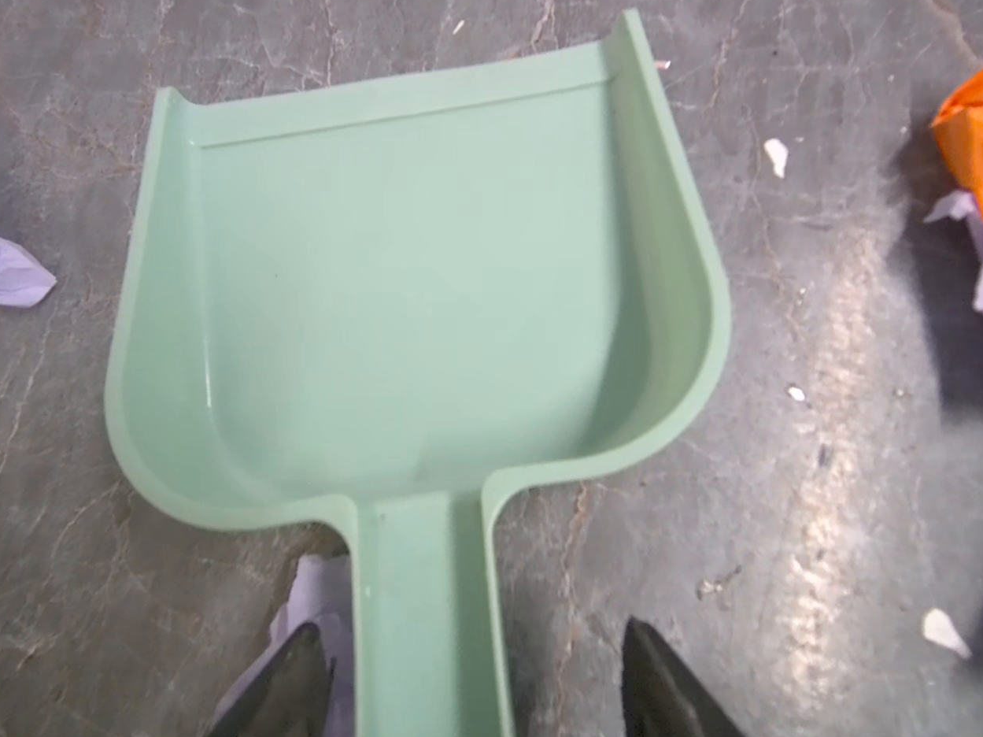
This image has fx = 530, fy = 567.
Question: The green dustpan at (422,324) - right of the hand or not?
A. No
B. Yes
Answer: A.

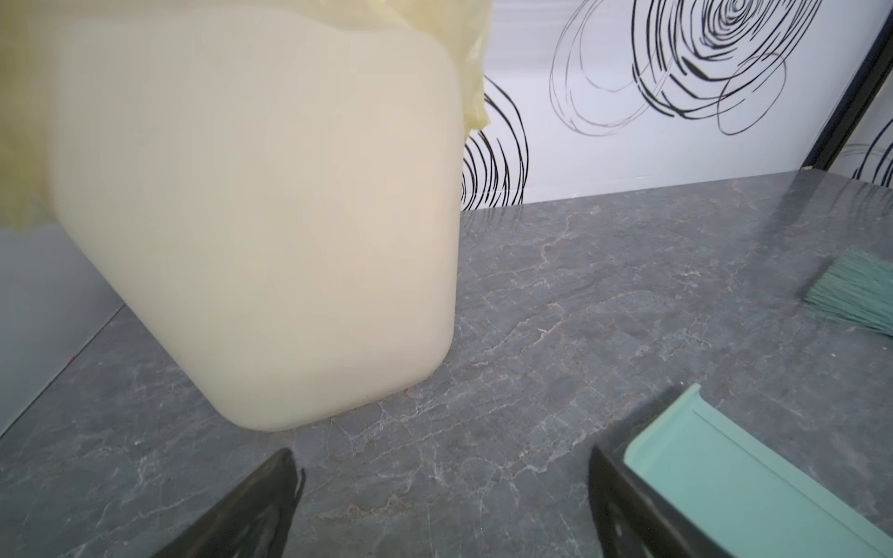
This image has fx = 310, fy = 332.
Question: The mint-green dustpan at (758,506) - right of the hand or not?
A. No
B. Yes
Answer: B.

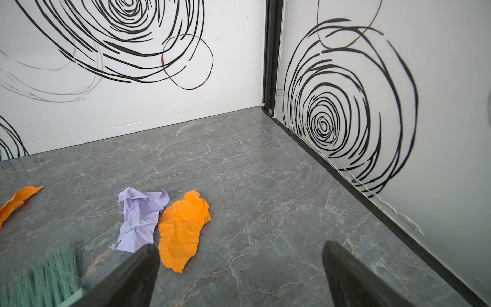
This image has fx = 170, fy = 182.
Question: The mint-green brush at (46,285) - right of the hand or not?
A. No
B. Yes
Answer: A.

